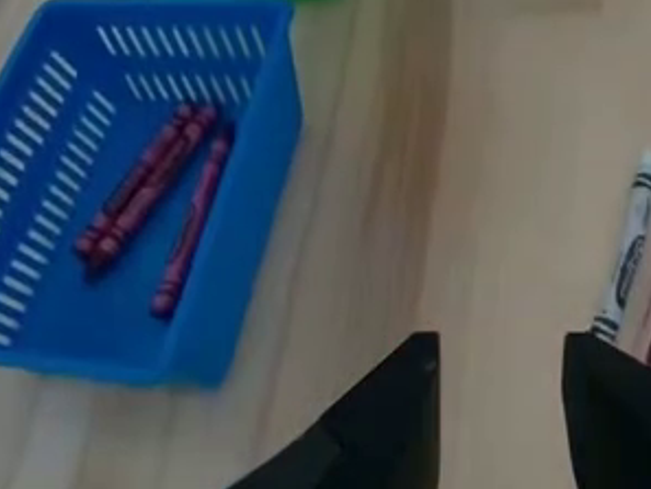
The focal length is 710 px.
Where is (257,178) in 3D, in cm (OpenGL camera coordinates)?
(-2.4, 2.4, -26.8)

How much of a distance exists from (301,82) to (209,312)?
13.3cm

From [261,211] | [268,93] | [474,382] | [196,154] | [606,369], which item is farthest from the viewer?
[196,154]

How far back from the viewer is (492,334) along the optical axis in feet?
0.810

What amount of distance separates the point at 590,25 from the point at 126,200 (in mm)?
213

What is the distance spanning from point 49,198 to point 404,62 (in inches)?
6.29

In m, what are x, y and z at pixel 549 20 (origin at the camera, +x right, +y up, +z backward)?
(0.100, 0.101, -0.307)

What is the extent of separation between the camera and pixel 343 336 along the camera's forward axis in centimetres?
26.4

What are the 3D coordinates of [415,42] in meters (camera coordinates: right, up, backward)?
(0.041, 0.092, -0.323)

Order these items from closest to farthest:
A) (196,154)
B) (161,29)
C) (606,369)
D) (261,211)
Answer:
(606,369)
(261,211)
(161,29)
(196,154)

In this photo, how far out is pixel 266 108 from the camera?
261mm

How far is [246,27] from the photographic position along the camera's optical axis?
288 millimetres

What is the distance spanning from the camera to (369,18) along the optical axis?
1.109 ft

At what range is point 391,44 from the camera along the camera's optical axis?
0.326m

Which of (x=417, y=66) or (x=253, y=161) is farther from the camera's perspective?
(x=417, y=66)

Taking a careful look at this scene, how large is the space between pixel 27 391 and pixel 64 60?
13.6cm

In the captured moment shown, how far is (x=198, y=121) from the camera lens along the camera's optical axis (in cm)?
32.2

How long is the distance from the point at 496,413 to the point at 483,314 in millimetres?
36

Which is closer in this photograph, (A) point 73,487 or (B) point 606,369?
(B) point 606,369

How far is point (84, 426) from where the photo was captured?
28.0cm

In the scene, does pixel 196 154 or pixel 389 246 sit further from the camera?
pixel 196 154

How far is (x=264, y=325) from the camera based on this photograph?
0.277 meters

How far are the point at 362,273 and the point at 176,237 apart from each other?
0.255 feet
